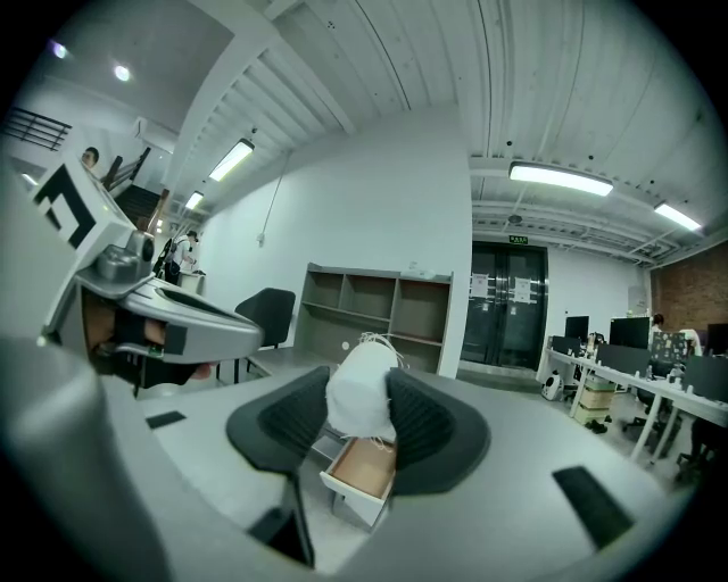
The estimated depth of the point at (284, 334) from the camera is 119 centimeters.
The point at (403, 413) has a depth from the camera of 7 centimeters.
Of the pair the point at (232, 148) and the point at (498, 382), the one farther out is the point at (498, 382).
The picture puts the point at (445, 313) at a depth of 80 centimeters.
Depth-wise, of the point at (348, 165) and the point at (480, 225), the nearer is the point at (348, 165).
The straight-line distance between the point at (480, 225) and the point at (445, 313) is 285 centimeters.
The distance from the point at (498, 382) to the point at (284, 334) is 329 centimeters.
